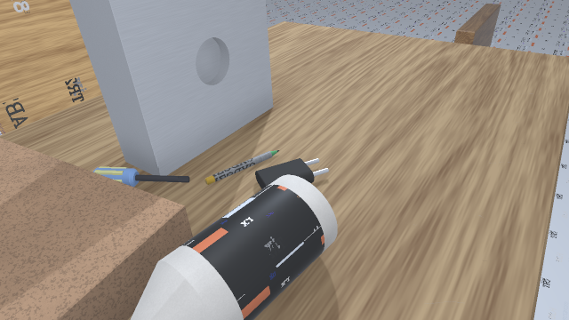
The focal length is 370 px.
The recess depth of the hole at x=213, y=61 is 12 millimeters.
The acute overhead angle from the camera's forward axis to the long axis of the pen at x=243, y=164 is 56 degrees.
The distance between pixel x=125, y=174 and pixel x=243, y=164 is 112 millimeters.
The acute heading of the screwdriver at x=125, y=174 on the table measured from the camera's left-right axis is 7 degrees.
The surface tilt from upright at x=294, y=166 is 90 degrees.
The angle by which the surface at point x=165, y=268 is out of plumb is 55 degrees.
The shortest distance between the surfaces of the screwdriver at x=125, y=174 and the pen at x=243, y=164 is 14 millimeters.
